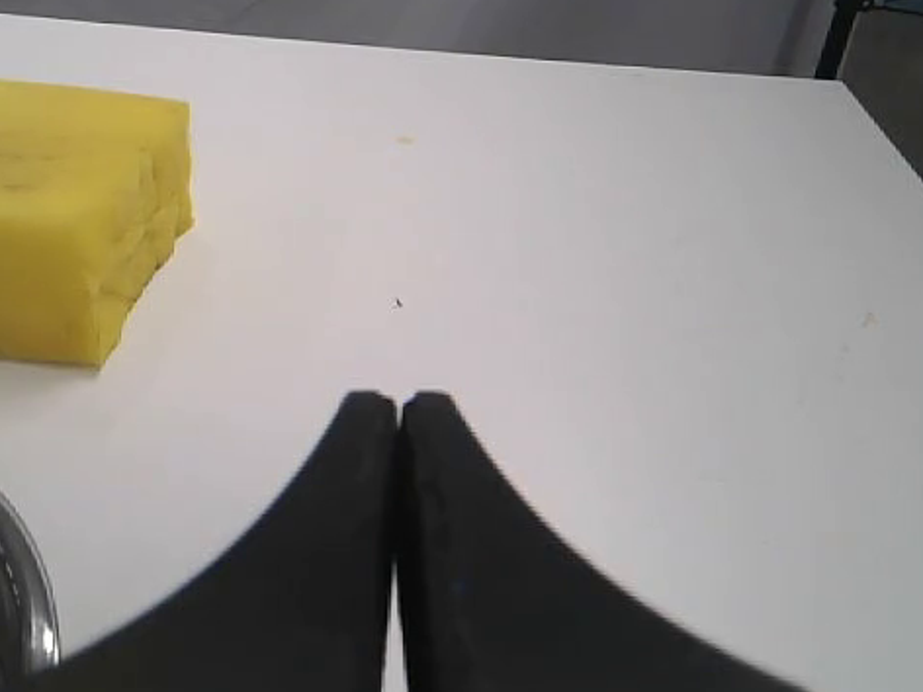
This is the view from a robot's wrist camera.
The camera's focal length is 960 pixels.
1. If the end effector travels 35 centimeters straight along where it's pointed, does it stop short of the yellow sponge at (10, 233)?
Nope
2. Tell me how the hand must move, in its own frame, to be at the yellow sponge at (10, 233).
Left by 13.9 centimeters, down by 5.0 centimeters, forward by 24.2 centimeters
